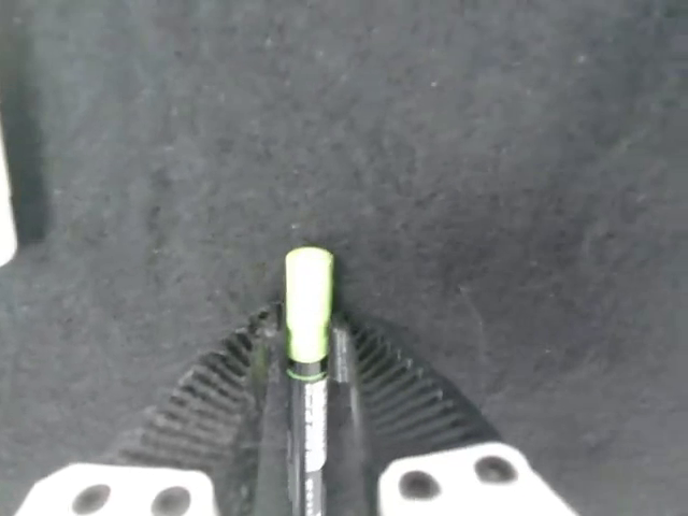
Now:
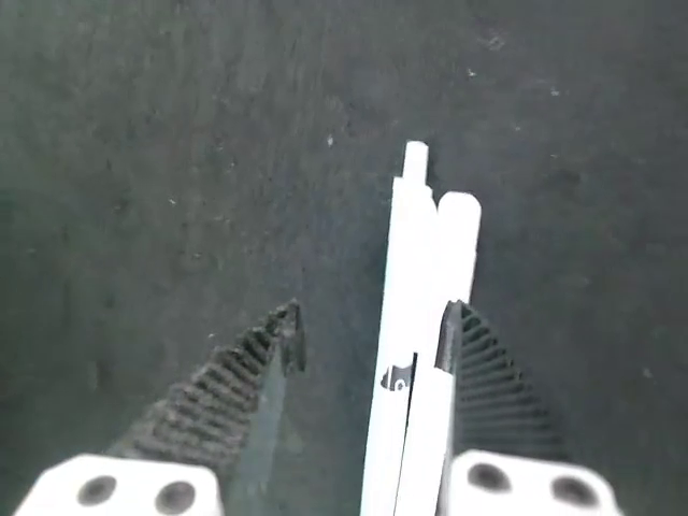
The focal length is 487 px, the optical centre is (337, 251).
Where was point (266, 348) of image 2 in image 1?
on the gripper
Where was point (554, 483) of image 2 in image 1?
on the gripper
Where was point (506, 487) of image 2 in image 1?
on the gripper
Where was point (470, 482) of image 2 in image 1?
on the gripper
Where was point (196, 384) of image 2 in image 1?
on the gripper
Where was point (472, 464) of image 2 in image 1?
on the gripper
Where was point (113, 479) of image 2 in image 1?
on the gripper
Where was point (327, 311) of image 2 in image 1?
out of view
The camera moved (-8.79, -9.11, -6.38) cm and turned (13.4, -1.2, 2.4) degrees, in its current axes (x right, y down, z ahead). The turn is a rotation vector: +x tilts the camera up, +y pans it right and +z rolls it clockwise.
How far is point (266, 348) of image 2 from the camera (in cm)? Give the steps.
Match in image 1: it moves with the camera, so can't triangulate
Depth by eye ≈ 11.0 cm
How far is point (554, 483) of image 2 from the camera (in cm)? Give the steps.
Match in image 1: it moves with the camera, so can't triangulate
Depth by eye ≈ 7.4 cm
